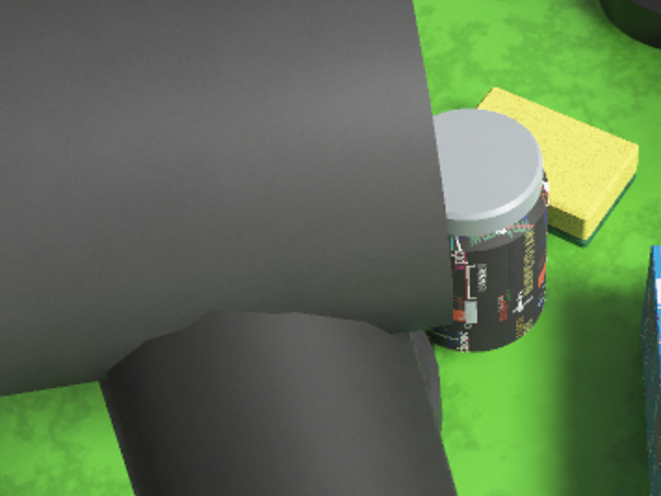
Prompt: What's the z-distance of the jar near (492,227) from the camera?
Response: 54.8 cm

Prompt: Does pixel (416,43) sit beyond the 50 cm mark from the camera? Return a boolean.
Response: false

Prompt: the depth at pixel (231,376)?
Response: 26.2 cm

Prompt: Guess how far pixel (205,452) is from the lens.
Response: 26.8 cm

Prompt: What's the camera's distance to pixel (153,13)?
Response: 25.5 cm

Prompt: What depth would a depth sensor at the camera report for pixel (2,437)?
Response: 62.6 cm

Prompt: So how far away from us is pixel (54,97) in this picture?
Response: 24.9 cm

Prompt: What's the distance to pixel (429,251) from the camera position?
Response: 25.6 cm

